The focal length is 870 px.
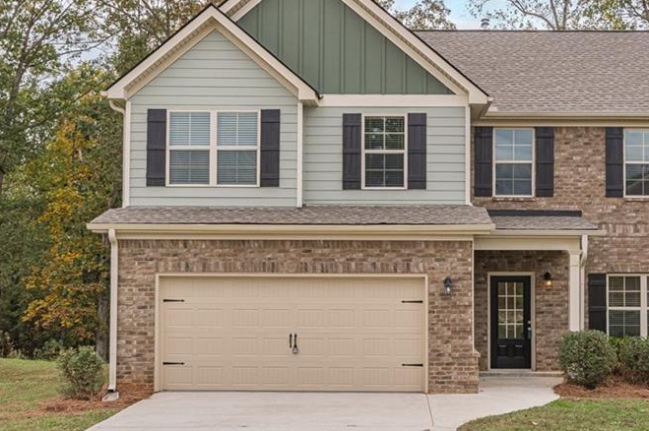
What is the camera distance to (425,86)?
16.0m

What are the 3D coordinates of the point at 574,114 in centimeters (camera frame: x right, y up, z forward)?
(506, 204, 1714)

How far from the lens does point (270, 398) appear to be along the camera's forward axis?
1440 centimetres

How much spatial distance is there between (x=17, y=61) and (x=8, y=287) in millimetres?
8149

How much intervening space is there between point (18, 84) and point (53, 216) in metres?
4.76

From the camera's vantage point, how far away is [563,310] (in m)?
17.1

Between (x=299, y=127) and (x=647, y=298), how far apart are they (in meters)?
7.96

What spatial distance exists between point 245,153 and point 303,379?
13.6 ft

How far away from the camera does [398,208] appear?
15.7 metres

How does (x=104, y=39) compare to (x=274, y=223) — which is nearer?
(x=274, y=223)

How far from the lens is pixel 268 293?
15120 mm

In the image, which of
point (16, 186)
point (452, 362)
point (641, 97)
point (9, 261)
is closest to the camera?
point (452, 362)

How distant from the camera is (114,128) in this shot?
29454mm

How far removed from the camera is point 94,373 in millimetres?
14720

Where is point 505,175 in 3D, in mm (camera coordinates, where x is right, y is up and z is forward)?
(3744, 824, 17645)

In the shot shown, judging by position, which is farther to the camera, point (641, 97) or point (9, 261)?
point (9, 261)

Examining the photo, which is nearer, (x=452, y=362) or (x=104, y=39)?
(x=452, y=362)

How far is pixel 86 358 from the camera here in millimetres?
14774

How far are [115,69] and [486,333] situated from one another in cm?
1900

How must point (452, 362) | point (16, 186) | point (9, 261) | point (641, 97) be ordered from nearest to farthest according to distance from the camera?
point (452, 362), point (641, 97), point (9, 261), point (16, 186)

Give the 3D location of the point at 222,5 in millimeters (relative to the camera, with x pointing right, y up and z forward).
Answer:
(-1927, 3978, 16503)

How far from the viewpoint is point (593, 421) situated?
1171 centimetres

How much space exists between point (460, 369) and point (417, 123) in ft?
15.0
